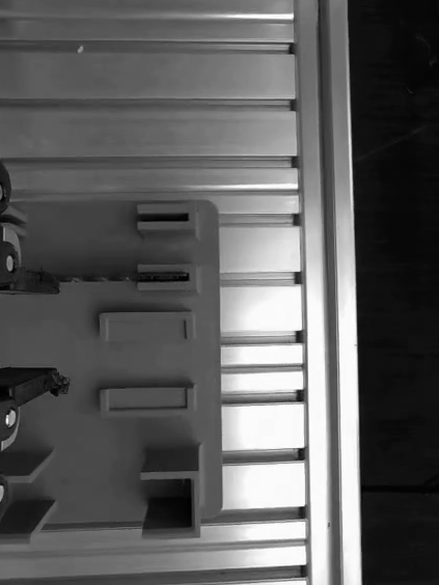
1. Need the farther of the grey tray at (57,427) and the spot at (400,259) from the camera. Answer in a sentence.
Of the grey tray at (57,427) and the spot at (400,259), the one farther from the camera is the spot at (400,259).
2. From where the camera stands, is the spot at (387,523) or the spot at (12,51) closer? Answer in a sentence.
Between the spot at (387,523) and the spot at (12,51), the one closer to the camera is the spot at (12,51).
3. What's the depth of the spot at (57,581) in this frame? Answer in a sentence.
In camera coordinates, the spot at (57,581) has a depth of 26.5 centimeters.
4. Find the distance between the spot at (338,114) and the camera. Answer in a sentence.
The distance between the lens and the spot at (338,114) is 27.9 centimeters.
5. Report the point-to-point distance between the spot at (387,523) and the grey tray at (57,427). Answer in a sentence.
The spot at (387,523) and the grey tray at (57,427) are 110.6 centimeters apart.
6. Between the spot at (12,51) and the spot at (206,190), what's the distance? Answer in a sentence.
The straight-line distance between the spot at (12,51) and the spot at (206,190) is 15.9 centimeters.
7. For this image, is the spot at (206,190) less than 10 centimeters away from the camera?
no
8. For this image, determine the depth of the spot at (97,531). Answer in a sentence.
The distance between the lens and the spot at (97,531) is 26.5 centimeters.
